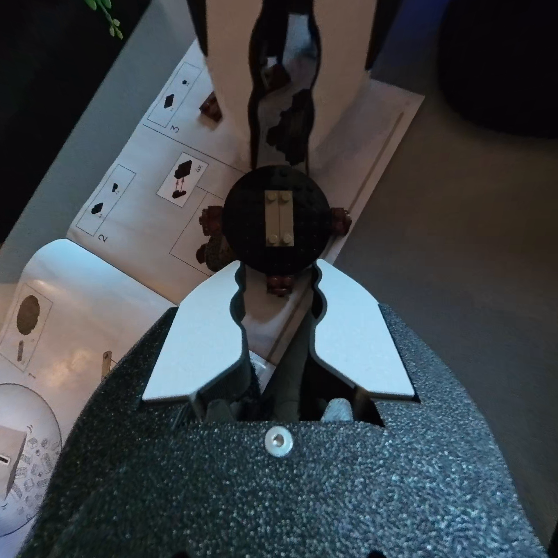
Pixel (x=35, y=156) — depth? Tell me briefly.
Pixel (x=35, y=156) lies at roughly 0.170 m from the camera.
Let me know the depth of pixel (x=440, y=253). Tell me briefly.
Looking through the camera, pixel (x=440, y=253) is about 0.141 m away.
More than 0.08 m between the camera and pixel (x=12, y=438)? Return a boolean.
True
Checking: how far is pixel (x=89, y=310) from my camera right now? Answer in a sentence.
Seen from the camera, pixel (x=89, y=310) lies at a depth of 0.150 m.
